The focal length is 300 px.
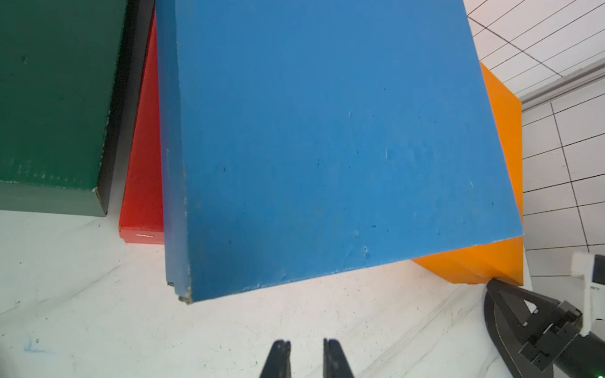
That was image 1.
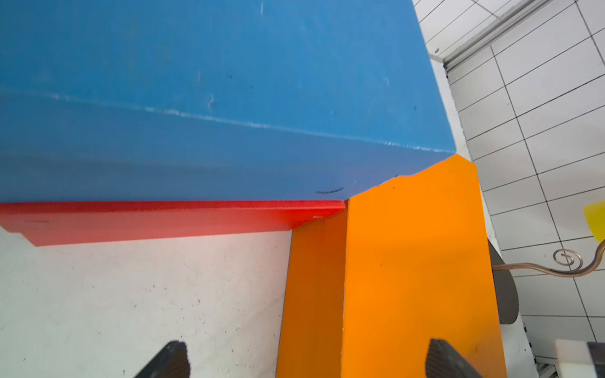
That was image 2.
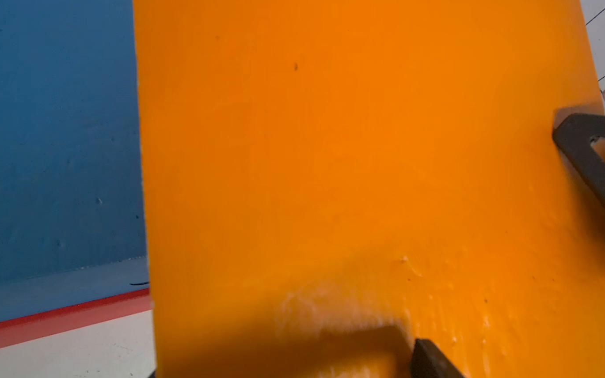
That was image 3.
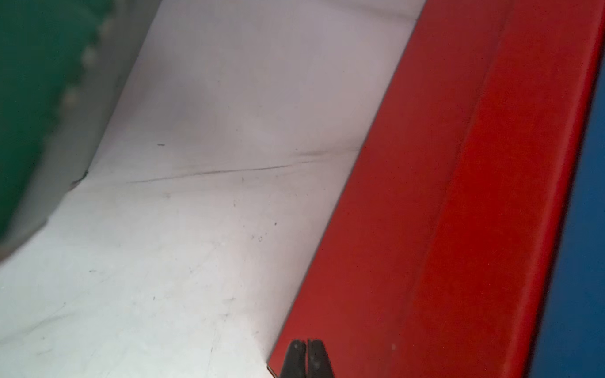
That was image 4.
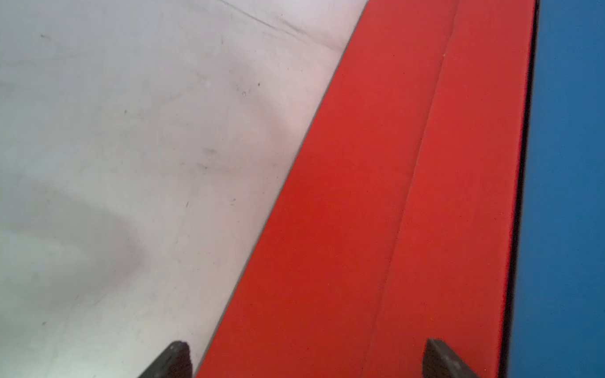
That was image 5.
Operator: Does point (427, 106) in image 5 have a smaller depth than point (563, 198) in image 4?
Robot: no
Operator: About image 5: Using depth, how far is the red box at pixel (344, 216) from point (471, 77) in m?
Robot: 0.094 metres
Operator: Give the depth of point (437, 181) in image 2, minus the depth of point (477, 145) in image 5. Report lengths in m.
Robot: 0.267 metres
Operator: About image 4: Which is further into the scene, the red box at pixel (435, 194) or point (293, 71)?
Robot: point (293, 71)
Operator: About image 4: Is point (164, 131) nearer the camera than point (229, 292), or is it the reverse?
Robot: point (164, 131)
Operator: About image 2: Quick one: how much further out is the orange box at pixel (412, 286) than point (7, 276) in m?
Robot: 0.087 metres
